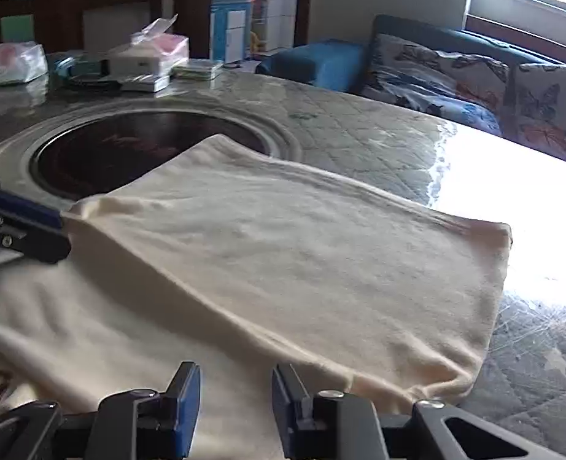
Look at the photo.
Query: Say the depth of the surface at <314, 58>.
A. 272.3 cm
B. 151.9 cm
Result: B
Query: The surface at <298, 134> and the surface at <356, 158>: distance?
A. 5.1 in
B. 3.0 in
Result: B
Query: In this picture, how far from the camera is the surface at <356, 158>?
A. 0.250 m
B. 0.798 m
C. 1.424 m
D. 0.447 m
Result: D
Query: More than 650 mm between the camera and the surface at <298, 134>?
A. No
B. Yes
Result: A
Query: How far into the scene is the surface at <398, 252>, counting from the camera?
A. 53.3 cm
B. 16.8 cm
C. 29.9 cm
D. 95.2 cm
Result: C
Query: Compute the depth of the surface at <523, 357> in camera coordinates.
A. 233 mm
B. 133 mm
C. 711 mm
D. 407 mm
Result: A
